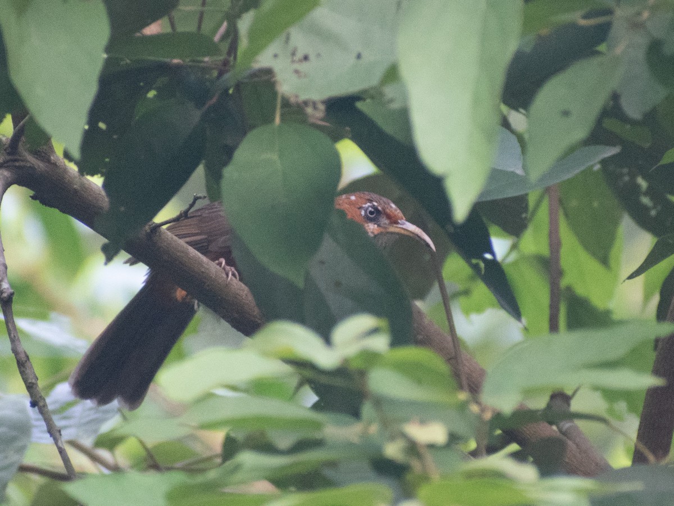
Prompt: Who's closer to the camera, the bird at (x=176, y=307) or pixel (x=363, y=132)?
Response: pixel (x=363, y=132)

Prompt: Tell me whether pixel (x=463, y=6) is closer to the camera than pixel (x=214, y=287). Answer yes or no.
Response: yes

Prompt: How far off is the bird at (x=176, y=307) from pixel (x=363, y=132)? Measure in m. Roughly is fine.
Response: 0.32 m

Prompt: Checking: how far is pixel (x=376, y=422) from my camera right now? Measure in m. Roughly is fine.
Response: 0.37 m

